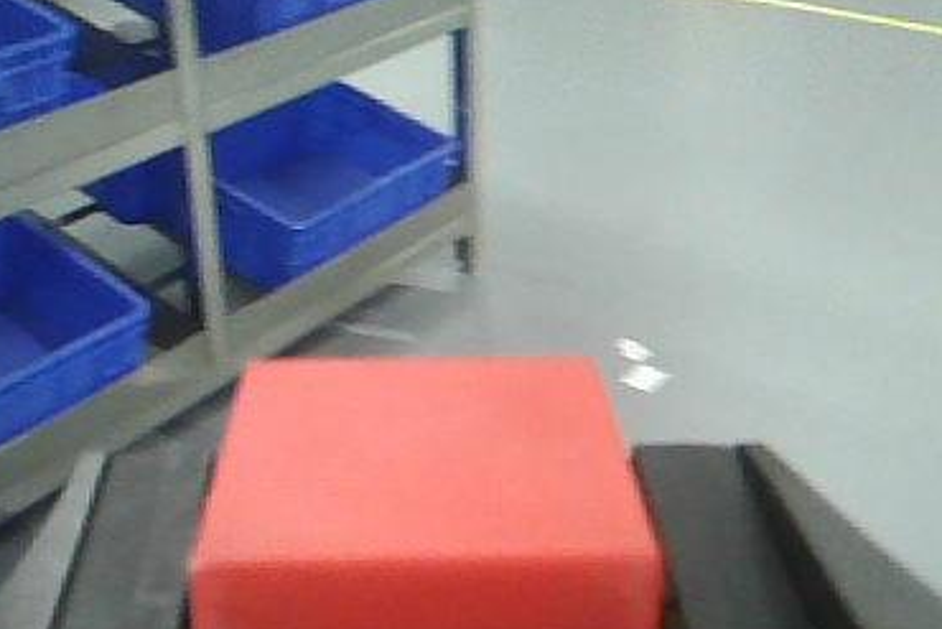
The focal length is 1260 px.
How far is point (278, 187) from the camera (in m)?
2.195
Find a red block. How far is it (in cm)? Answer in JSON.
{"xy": [428, 566], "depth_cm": 8.8}
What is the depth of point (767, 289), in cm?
226.6
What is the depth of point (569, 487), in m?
0.095
